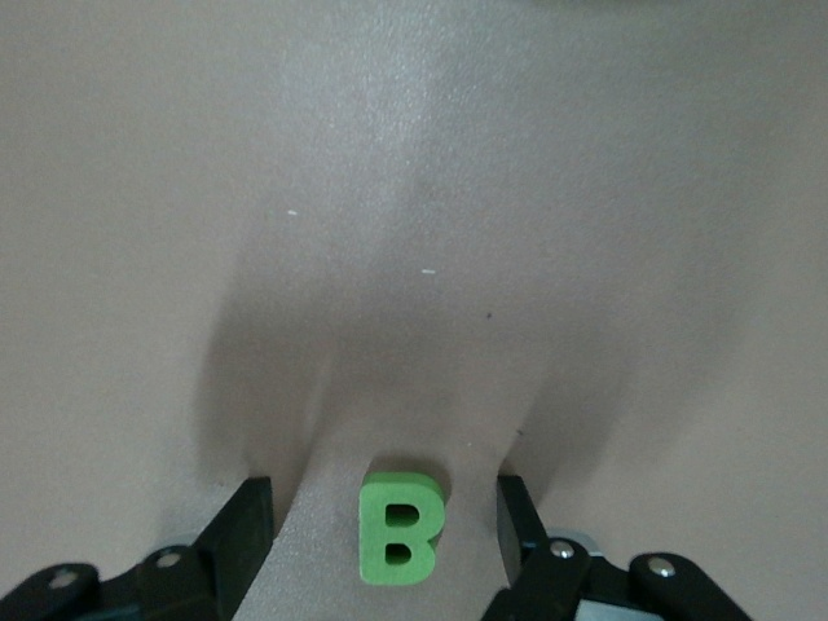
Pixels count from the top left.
how long the green letter is?
Answer: Roughly 3.4 cm at its longest.
How much is the width of the green letter?
Answer: About 2.4 cm, judging by the image.
